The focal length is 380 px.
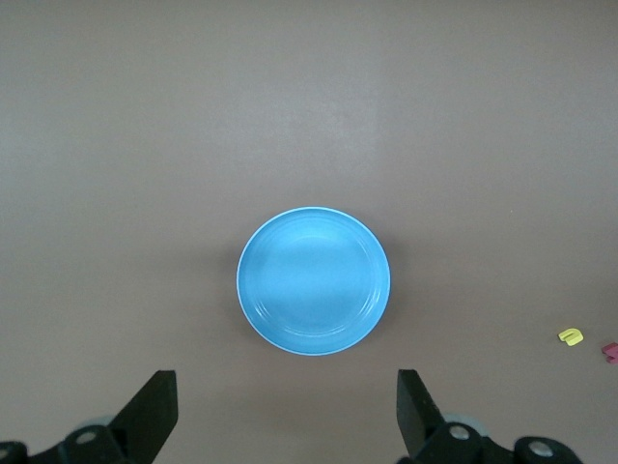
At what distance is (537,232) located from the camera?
0.496 m

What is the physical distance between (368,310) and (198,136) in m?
0.317

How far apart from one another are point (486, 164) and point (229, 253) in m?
0.357

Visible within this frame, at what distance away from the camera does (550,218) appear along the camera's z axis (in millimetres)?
494

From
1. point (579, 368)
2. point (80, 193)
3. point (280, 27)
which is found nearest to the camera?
point (280, 27)

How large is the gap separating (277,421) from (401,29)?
554mm

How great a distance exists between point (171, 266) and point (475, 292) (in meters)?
0.415

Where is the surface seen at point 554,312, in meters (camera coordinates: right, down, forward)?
(0.336, 0.106, 0.513)

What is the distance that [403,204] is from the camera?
0.492 metres

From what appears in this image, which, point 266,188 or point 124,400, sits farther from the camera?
point 124,400

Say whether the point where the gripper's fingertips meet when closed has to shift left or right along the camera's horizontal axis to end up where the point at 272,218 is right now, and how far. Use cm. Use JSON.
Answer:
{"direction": "left", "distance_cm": 3.9}

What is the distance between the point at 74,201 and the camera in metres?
0.492

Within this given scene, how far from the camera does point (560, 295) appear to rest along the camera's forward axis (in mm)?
510

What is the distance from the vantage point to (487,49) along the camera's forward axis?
1.514 feet

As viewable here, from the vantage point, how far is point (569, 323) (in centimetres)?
51.6

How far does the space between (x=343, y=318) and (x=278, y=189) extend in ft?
0.635

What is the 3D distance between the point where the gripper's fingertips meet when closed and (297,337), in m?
0.352

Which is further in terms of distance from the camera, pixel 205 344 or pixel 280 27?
pixel 205 344

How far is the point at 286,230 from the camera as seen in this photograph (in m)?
0.492

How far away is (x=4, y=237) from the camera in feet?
1.638

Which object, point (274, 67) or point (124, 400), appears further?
point (124, 400)

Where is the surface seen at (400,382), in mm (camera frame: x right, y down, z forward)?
(34, 56, 142)

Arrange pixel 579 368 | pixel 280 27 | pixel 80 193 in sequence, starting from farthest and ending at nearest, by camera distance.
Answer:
pixel 579 368
pixel 80 193
pixel 280 27

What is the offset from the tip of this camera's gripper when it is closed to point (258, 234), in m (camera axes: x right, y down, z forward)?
(-0.058, -0.064, 0.312)

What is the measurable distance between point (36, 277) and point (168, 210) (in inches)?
8.26

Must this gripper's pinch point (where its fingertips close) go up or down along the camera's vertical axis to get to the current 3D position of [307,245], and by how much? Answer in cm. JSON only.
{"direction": "up", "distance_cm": 5.0}

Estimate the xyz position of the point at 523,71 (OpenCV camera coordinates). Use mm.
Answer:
(266, -207, 465)
